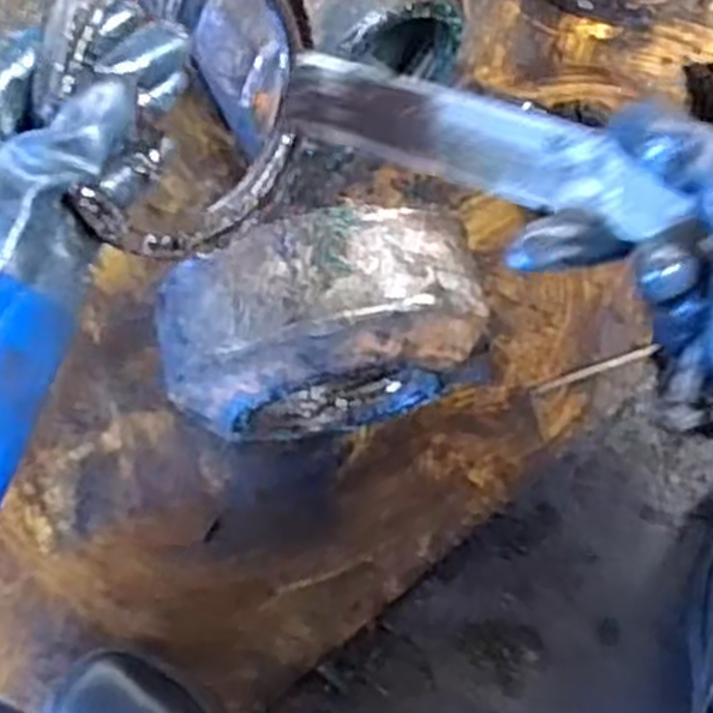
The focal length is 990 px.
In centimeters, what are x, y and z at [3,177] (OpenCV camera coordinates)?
(-13.2, -7.0, 39.3)

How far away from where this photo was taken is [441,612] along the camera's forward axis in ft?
2.71

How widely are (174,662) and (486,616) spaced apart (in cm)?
24.5

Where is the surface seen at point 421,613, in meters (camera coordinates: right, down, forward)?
(0.057, 0.200, 0.827)

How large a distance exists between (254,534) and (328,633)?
0.10m

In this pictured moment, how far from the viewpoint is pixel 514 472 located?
844 mm

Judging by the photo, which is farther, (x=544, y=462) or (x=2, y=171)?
(x=544, y=462)

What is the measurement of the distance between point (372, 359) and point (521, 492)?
0.25 metres

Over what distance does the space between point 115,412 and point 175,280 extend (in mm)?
243

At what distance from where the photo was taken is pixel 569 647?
815 millimetres

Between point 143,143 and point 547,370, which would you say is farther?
point 547,370

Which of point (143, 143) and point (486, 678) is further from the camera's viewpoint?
point (486, 678)

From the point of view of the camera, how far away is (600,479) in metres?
0.84

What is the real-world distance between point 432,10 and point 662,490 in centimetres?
44.2

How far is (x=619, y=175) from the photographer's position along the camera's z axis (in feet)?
1.24

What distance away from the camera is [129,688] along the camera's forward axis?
0.79 metres

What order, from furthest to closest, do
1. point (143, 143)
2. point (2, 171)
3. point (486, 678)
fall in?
1. point (486, 678)
2. point (143, 143)
3. point (2, 171)

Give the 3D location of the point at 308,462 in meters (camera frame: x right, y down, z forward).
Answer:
(-0.036, 0.085, 0.870)

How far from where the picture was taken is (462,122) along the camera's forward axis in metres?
0.42

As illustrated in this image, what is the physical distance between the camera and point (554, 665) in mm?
811

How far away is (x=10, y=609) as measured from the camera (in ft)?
2.87

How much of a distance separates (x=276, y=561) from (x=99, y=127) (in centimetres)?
51.2

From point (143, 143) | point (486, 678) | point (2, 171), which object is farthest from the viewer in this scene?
point (486, 678)
